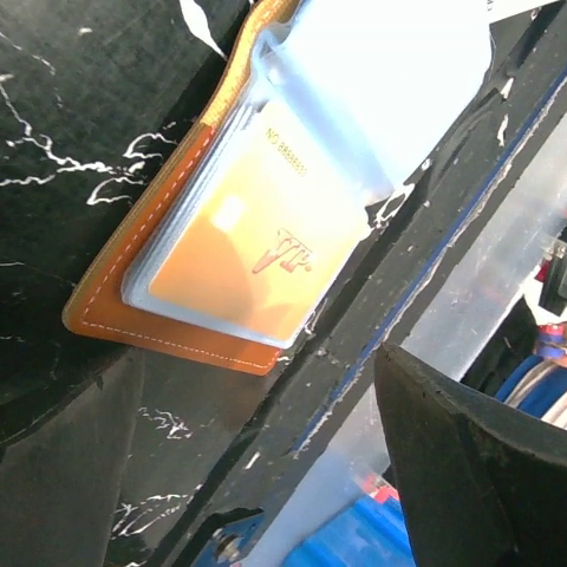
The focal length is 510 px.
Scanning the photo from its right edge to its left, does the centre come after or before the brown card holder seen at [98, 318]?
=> Before.
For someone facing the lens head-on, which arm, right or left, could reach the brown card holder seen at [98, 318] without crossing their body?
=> Right.
